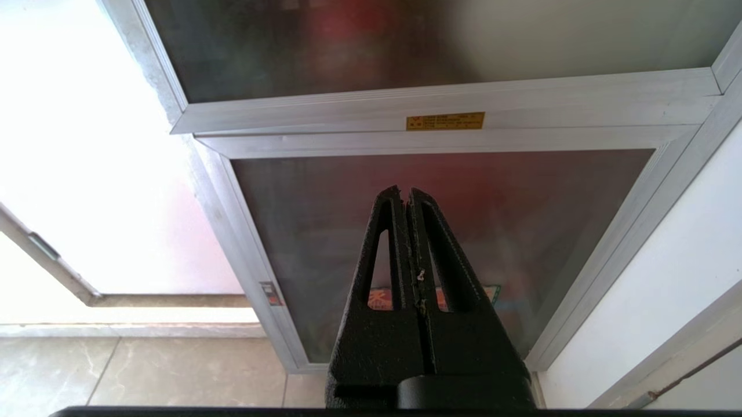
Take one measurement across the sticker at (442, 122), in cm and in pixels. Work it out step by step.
True size ≈ 9.0 cm
Endpoints: (406, 124), (483, 120)
Size in pixels = √((483 - 406)² + (124 - 120)²) = 77 px
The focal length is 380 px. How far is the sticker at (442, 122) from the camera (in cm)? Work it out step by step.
Depth = focal length × true size / size in pixels = 380 × 9.0 / 77 = 44.4 cm
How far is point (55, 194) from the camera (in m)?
0.859
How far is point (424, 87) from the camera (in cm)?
42.1
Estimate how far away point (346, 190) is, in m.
0.528
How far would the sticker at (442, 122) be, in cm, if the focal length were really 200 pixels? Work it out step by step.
Depth = focal length × true size / size in pixels = 200 × 9.0 / 77 = 23.4 cm
